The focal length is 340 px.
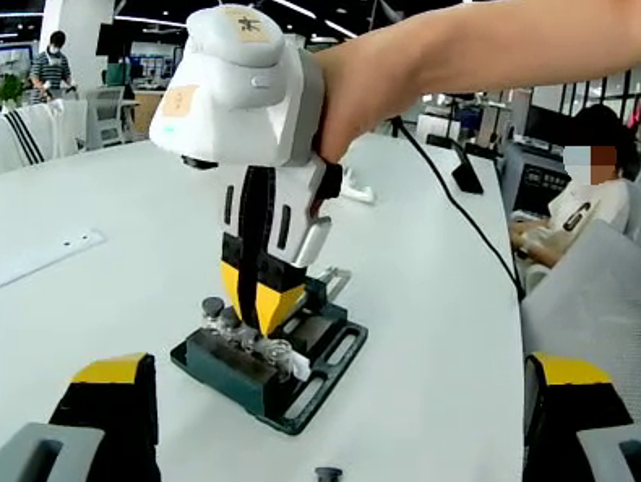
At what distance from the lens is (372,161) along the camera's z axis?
105.3cm

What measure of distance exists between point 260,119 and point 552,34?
0.162m

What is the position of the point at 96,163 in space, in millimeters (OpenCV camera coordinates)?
(-597, -193, 744)

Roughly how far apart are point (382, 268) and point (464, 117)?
3783mm

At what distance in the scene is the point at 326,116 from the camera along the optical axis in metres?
0.164

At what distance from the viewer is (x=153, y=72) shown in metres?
4.503

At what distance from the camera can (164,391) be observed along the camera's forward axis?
24.3 centimetres

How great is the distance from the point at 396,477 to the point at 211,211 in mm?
491

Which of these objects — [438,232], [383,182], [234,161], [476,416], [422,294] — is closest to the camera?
[234,161]

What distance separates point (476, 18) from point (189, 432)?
328 millimetres

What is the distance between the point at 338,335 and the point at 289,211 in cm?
16.7

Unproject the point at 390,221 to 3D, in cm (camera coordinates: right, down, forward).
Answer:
(12.8, -3.5, 61.7)

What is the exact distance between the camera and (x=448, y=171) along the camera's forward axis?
40.77 inches

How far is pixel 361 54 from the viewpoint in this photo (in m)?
0.150

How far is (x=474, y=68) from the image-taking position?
15.3cm

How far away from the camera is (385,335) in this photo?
0.340 metres

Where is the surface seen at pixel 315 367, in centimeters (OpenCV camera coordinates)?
(-0.5, 10.7, 27.5)

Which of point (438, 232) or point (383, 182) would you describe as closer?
point (438, 232)

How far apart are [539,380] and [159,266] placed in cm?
41.8

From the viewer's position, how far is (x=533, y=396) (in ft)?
0.252

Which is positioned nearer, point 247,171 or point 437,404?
point 247,171

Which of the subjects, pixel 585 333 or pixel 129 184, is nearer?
pixel 585 333

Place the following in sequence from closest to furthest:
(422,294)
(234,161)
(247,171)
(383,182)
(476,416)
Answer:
(234,161), (247,171), (476,416), (422,294), (383,182)
